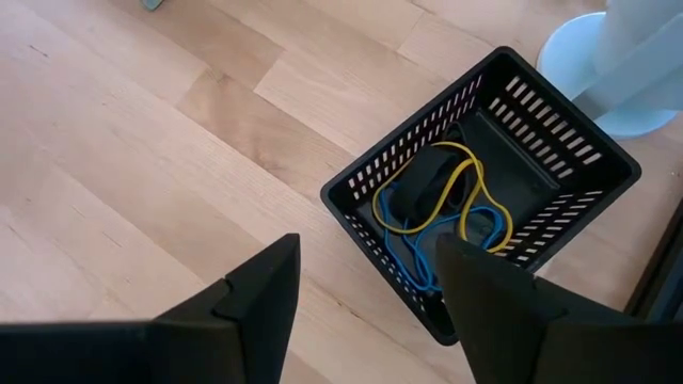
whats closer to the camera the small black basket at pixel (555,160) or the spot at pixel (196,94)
The small black basket at pixel (555,160)
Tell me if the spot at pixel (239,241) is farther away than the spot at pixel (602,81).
Yes
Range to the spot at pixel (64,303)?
25.7 cm
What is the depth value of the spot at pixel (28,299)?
25.9 cm
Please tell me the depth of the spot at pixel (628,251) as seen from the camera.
24.1 cm
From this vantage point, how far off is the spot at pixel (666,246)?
23.2 cm
